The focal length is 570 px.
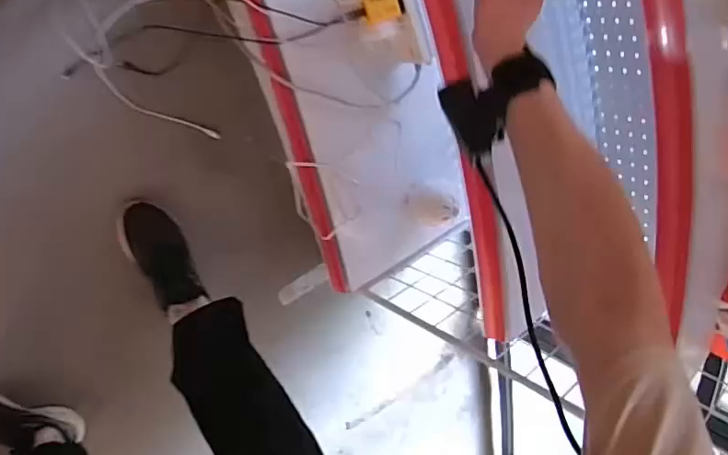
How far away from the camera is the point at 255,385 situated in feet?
2.270

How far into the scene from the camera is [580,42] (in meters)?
0.779

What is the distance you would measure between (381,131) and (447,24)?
0.372 metres

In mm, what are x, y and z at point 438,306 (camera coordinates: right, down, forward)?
(130, 132, 964)

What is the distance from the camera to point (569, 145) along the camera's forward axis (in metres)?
0.364

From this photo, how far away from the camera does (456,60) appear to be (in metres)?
0.620

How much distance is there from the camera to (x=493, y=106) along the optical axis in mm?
443

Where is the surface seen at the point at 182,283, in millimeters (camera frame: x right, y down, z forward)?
(-306, 96, 928)

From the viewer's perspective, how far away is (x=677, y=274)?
20.22 inches

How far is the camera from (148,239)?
2.965 ft

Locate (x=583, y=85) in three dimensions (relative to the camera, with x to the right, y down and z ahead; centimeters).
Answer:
(34.6, -21.1, 80.6)

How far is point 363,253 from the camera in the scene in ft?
3.355

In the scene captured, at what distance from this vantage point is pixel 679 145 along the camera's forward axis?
17.59 inches
